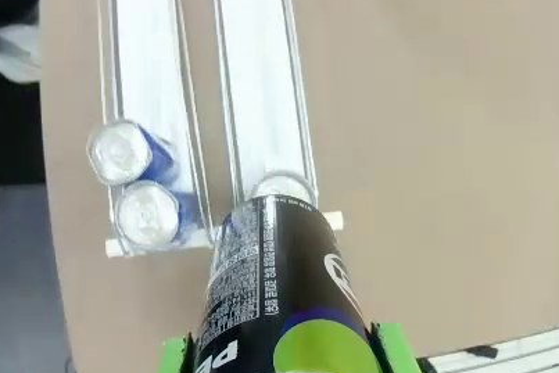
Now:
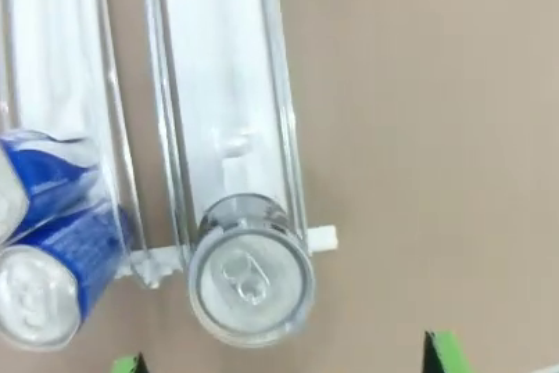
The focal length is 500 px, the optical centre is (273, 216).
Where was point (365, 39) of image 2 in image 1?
[357, 84]
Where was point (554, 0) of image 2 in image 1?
[495, 49]
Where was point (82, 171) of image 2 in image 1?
[172, 162]
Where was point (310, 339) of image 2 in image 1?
hidden
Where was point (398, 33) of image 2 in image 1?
[380, 80]
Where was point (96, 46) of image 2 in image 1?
[179, 89]
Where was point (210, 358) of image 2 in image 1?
hidden
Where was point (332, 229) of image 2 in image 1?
[339, 214]
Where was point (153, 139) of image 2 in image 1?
[216, 150]
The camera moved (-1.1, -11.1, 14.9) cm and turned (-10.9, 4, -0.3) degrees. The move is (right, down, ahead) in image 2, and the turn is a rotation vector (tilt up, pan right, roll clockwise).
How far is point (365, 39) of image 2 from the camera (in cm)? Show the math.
Same point in image 1: (357, 84)
Lens distortion: too large to triangulate
Depth by eye ~ 34.2 cm
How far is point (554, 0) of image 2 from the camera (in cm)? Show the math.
Same point in image 1: (495, 49)
Lens distortion: too large to triangulate
Depth by eye ~ 34.8 cm
